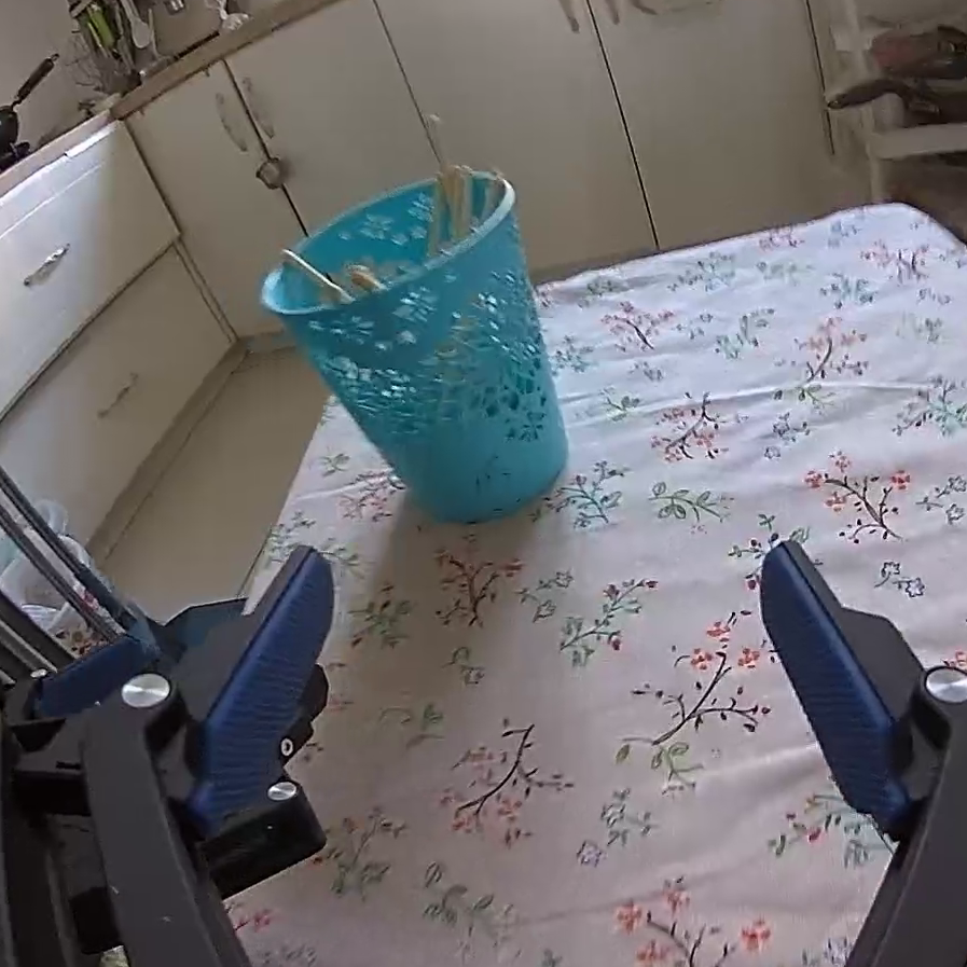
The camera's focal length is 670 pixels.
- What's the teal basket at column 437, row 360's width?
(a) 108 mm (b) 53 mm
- (a)
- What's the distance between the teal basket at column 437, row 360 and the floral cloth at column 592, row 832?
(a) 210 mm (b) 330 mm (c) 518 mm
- (a)
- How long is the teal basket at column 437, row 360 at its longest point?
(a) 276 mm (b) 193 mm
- (b)
